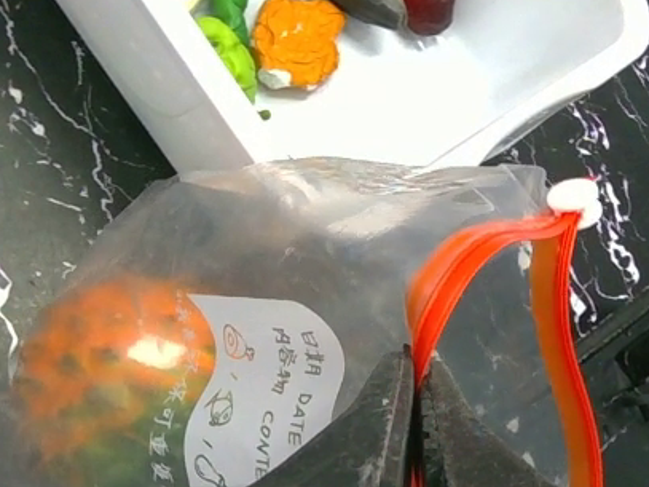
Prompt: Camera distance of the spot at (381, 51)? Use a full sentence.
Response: The camera sees the spot at (381, 51) at a depth of 520 mm.

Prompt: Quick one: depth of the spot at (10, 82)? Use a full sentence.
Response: The distance between the lens and the spot at (10, 82) is 408 mm.

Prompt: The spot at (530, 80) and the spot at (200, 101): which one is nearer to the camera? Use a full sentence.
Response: Of the spot at (530, 80) and the spot at (200, 101), the lower depth value goes to the spot at (200, 101).

